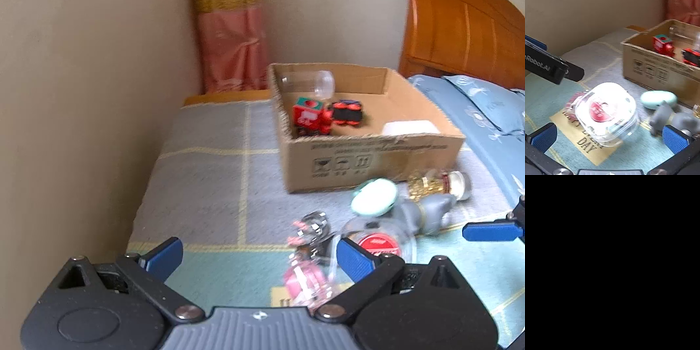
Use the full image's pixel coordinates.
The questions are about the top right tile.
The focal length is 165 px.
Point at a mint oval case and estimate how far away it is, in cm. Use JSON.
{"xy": [658, 99], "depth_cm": 24.8}
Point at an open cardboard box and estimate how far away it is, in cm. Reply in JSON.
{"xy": [682, 77], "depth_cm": 24.5}
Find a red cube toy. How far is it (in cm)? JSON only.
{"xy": [662, 43], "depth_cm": 31.7}
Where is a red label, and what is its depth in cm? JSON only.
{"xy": [606, 112], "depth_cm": 20.9}
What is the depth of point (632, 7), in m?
0.648
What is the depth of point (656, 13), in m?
0.816
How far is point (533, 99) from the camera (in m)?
0.300
